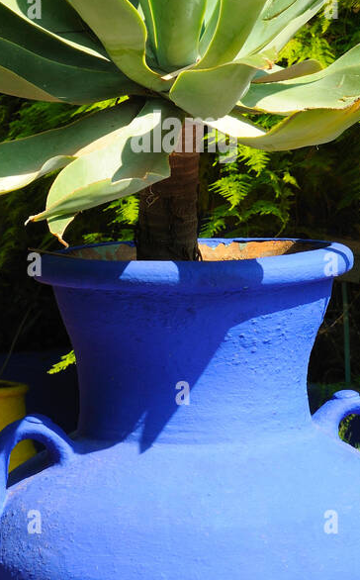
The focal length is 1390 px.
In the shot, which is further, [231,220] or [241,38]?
[231,220]

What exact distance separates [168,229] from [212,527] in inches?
22.8

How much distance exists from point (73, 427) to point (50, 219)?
11.7ft

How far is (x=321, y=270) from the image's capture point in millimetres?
2261

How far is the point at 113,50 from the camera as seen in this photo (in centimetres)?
225

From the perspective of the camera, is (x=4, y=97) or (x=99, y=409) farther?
(x=4, y=97)

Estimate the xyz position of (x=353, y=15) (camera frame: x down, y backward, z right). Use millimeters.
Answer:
(-843, -4227, 534)

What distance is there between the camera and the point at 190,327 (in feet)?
7.22

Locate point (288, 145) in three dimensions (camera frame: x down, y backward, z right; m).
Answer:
(-0.24, -2.35, 0.18)

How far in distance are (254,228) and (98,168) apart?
2.25 metres

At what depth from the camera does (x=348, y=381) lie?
438 cm

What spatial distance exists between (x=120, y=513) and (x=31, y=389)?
3483mm

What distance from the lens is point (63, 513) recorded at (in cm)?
213

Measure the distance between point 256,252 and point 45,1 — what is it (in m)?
0.61

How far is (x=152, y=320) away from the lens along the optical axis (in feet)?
7.22

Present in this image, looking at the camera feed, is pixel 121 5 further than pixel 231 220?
No

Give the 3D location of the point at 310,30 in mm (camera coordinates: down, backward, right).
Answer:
(-786, -4173, 395)

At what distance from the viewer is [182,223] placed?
242 centimetres

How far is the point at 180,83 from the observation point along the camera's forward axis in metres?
2.16

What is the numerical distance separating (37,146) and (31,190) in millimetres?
2465

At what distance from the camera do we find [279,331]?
2.27 meters
